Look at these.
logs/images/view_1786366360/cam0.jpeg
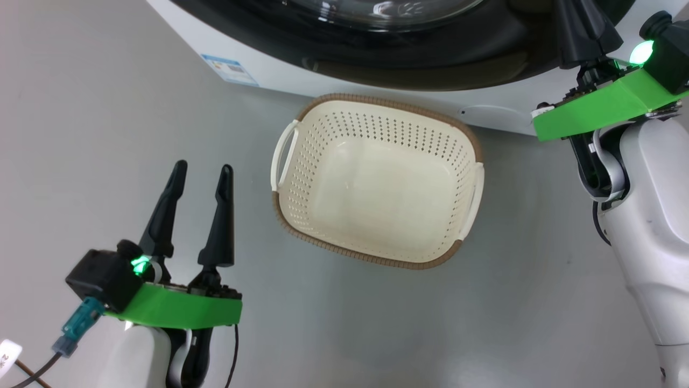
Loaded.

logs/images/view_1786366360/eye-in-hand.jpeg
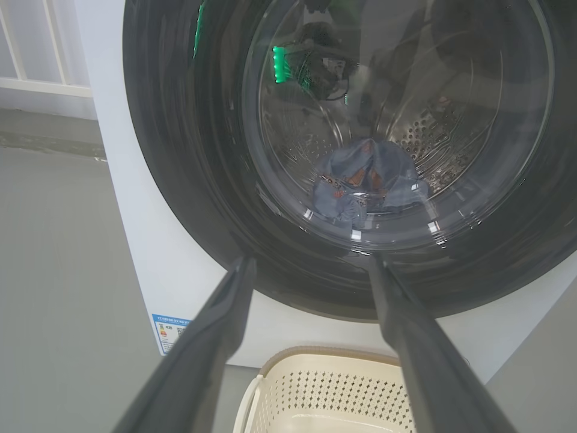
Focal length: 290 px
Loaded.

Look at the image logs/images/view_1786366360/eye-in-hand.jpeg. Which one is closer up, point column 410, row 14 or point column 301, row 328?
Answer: Point column 410, row 14.
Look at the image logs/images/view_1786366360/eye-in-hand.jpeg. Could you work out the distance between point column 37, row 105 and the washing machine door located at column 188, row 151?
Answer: About 1339 mm.
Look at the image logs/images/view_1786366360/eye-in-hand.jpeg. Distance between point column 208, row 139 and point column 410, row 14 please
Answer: About 229 mm.
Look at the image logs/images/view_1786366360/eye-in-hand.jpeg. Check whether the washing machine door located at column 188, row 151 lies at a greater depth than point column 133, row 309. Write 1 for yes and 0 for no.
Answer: 0
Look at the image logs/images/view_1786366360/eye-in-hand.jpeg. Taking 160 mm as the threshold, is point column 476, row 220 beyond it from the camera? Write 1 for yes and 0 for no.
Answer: 1
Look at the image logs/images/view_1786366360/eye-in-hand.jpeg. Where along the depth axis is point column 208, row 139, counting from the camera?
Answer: About 318 mm.
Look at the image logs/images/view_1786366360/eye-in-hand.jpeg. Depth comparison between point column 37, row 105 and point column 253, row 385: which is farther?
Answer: Point column 37, row 105.
